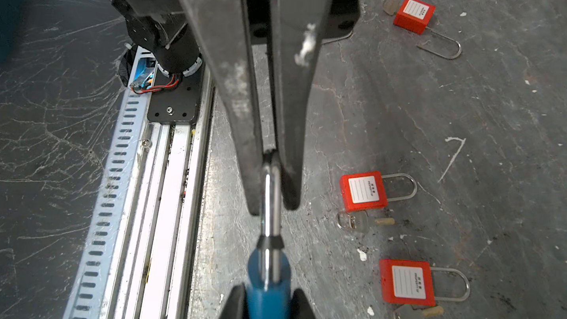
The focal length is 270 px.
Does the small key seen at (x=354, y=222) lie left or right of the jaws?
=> That's right.
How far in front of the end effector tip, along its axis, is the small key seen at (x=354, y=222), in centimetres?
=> 18 centimeters more.
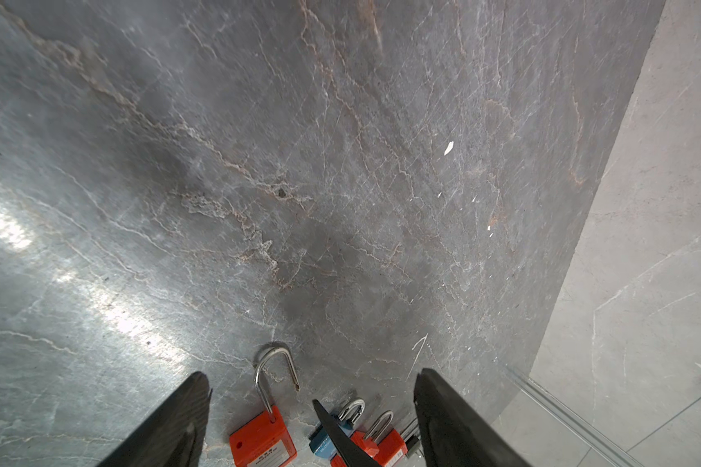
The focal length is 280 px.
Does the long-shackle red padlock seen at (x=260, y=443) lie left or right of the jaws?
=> That's left.
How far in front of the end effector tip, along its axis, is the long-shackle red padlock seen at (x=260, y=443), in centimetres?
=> 5 centimeters more.
